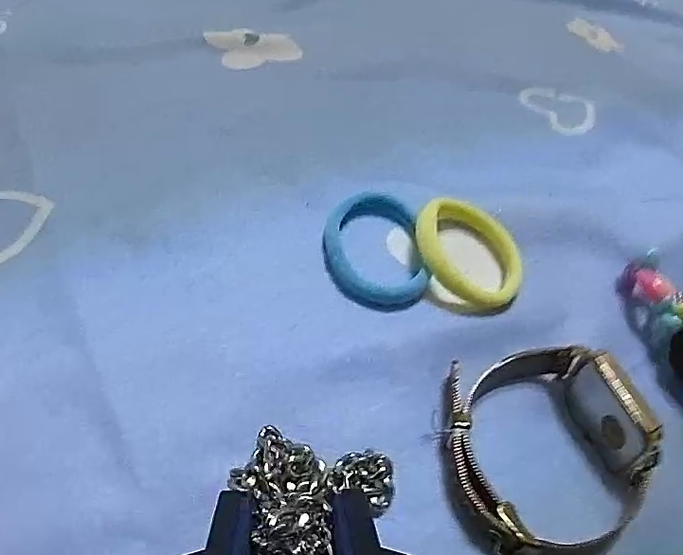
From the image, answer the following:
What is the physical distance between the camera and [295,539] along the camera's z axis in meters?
0.11

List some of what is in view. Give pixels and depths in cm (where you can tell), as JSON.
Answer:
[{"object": "gold-faced wristwatch", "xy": [554, 456], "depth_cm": 13.8}, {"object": "bed sheet", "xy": [142, 281], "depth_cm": 15.2}, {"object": "heaped silver chain", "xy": [308, 546]}]

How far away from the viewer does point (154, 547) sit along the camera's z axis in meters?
0.11

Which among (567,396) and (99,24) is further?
(99,24)

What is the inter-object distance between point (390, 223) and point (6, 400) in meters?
0.12

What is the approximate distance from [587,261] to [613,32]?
0.851 ft

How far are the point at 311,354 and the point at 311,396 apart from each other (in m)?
0.01

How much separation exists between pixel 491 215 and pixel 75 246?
0.13 metres

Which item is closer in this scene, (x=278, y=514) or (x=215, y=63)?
(x=278, y=514)

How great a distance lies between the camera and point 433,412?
0.14 metres

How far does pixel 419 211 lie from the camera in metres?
0.18

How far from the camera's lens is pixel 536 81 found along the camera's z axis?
0.883 ft

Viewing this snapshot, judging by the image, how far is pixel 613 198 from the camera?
0.21 meters

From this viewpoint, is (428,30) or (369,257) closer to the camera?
(369,257)

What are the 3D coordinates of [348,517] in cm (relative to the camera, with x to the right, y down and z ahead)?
(0.2, 4.5, 10.3)

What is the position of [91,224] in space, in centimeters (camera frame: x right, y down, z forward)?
(-7.4, -1.7, 16.3)

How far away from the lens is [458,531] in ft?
0.40

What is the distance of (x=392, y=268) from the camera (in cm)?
16.6
